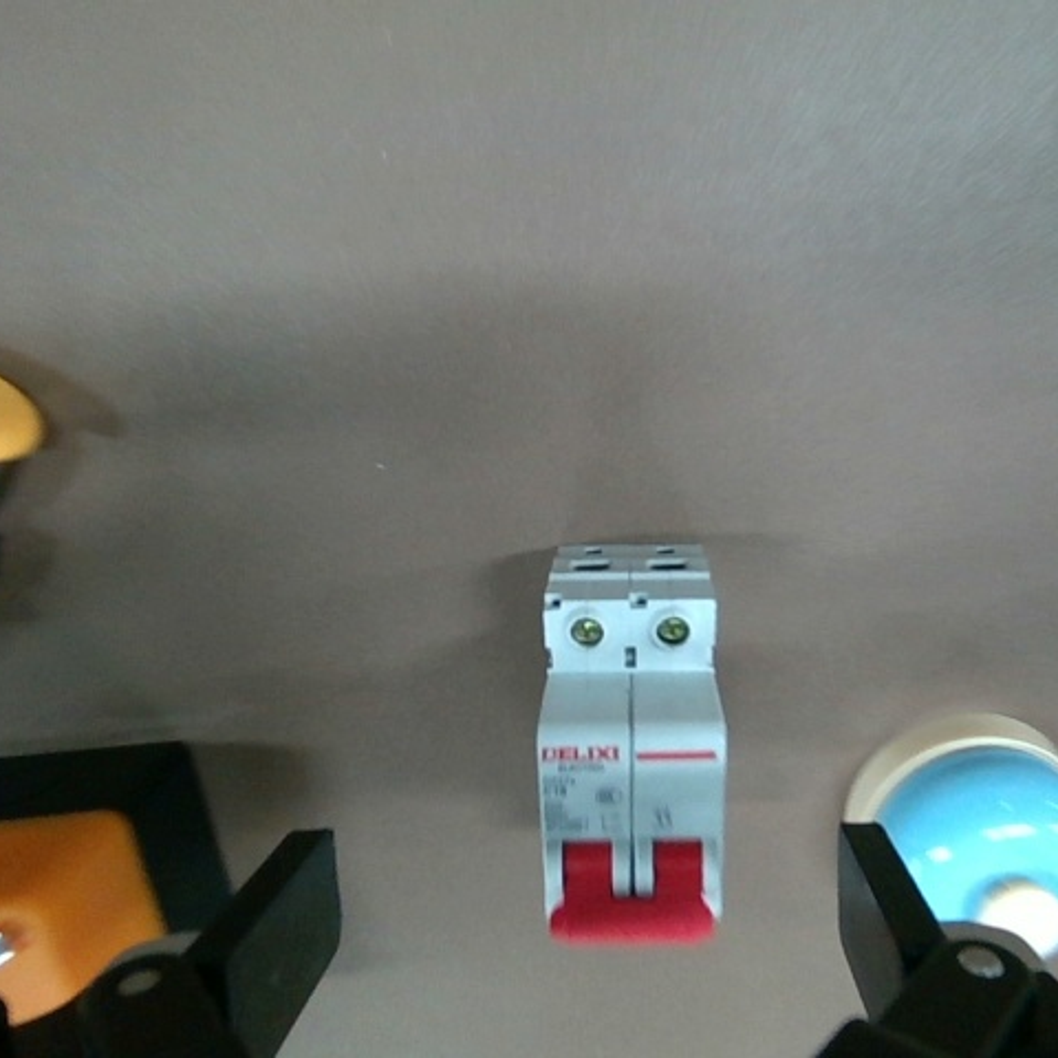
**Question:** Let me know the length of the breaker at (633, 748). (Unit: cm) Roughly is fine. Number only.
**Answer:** 9

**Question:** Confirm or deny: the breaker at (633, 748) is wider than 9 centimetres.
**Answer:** Nope.

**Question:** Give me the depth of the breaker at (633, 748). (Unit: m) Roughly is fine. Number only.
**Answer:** 0.17

